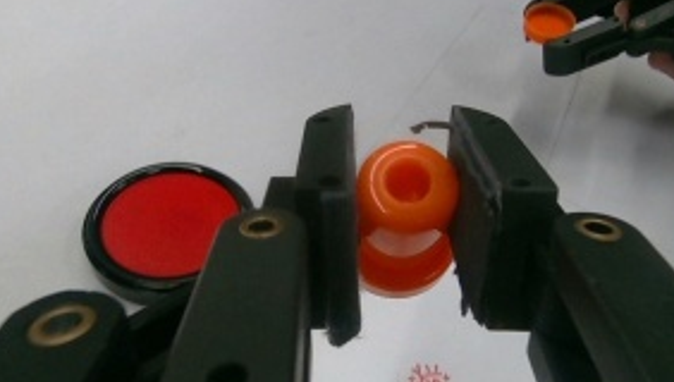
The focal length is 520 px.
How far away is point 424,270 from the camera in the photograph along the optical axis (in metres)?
0.10

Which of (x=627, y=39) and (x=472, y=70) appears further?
(x=472, y=70)

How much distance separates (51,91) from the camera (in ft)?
0.92

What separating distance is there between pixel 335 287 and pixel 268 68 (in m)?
0.26

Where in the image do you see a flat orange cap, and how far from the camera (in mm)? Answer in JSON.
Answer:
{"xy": [548, 22], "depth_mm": 278}

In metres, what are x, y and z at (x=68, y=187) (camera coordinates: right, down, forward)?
(-0.120, -0.002, 0.237)

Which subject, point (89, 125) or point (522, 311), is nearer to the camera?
point (522, 311)

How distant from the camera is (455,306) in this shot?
0.736 feet

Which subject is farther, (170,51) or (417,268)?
(170,51)

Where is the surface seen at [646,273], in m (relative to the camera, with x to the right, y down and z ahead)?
(0.039, 0.010, 0.063)

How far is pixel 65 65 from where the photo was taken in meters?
0.30

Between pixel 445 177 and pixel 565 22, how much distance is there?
225 millimetres

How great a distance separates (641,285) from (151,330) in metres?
0.06

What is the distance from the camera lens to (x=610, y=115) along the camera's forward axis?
0.35 meters

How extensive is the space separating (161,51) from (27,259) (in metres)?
0.16

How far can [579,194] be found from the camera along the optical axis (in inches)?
11.36

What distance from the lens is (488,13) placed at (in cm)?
42.3

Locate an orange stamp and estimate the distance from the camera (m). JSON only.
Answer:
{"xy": [407, 201], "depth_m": 0.098}

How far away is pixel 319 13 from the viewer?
38.1 cm
